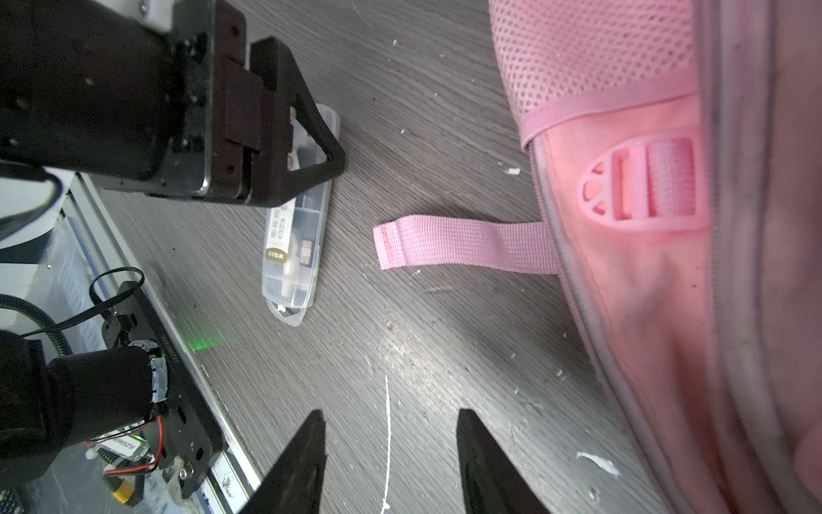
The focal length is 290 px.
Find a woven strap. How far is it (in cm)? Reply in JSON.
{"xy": [463, 246], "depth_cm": 15.1}
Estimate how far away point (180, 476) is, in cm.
22.9
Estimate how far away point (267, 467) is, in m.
0.212
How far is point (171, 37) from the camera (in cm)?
11.0
